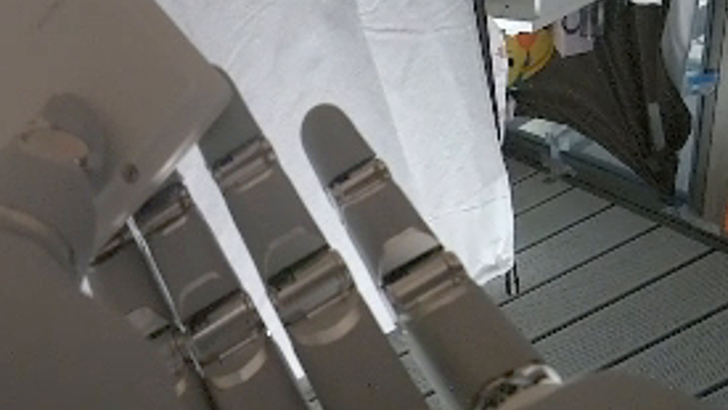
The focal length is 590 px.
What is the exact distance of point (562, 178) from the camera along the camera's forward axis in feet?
10.138

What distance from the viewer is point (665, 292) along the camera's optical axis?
2.384 meters

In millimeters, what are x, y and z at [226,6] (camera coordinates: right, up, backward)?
(-178, 224, -769)

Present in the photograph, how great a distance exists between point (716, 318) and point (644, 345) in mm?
221

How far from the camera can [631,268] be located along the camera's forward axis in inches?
99.27

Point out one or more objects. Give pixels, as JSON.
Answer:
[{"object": "calculator", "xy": [75, 38]}]

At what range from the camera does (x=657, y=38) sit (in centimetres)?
233.4

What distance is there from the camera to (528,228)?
2889 mm

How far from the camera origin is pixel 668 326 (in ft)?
7.437

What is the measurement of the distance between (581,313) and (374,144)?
5.633 feet

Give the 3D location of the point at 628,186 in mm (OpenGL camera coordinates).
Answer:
(1013, 31, -2768)

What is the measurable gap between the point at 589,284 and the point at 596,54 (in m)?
0.774

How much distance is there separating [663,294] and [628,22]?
0.863 m

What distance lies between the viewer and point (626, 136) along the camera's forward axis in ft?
8.629

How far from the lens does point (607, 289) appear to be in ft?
8.100
